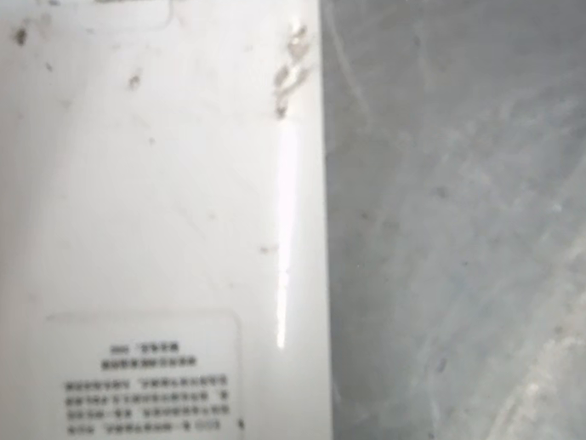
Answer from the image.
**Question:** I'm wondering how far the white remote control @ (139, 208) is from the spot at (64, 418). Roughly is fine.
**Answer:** They're about 0.03 meters apart.

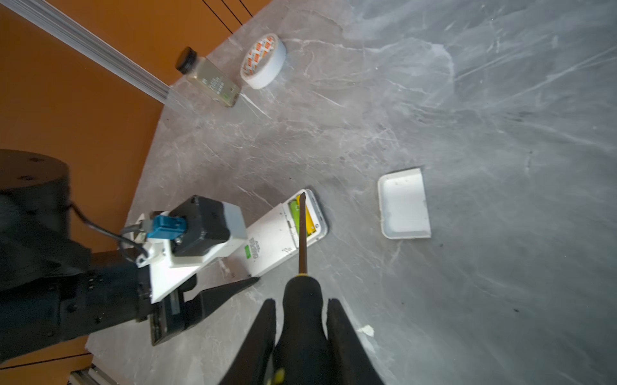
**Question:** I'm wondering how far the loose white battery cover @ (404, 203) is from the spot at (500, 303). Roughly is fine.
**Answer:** They're about 0.09 meters apart.

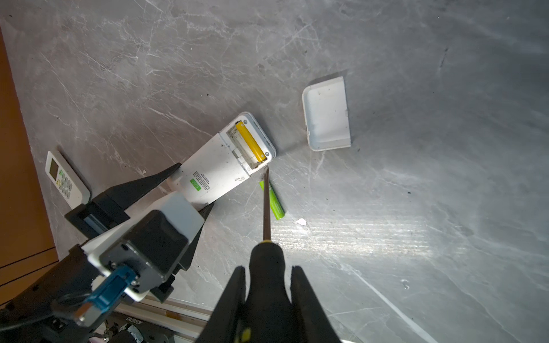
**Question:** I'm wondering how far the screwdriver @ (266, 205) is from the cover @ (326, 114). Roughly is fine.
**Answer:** They're about 0.10 meters apart.

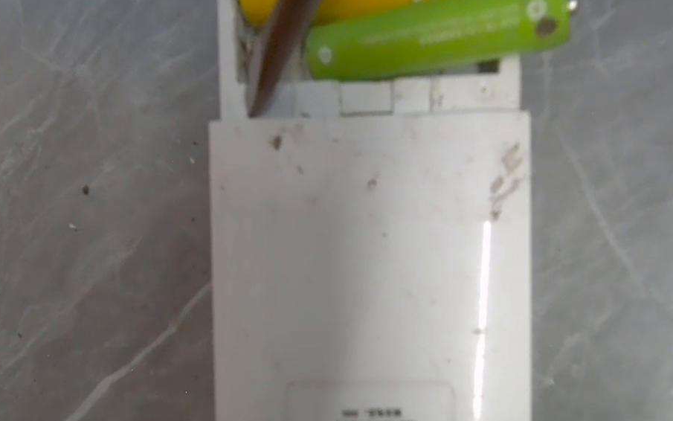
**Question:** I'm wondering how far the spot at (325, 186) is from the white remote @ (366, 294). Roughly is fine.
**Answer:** They're about 0.02 meters apart.

